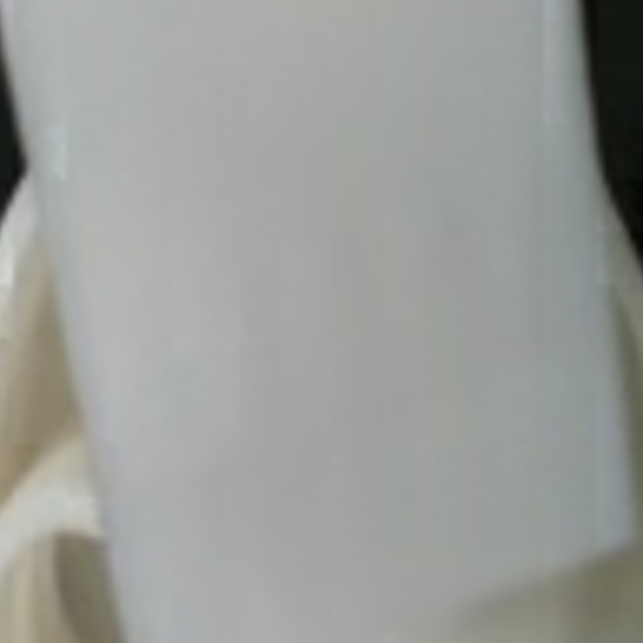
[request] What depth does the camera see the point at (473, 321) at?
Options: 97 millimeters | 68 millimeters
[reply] 97 millimeters
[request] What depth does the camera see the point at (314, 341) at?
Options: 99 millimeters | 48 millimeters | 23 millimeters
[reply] 99 millimeters
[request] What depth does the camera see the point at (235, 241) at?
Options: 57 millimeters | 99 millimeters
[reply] 99 millimeters
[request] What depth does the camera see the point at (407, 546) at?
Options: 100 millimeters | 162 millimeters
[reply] 100 millimeters
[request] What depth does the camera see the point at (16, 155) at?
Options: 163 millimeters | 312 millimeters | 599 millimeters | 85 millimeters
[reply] 163 millimeters
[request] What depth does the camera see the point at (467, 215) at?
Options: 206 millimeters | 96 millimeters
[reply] 96 millimeters
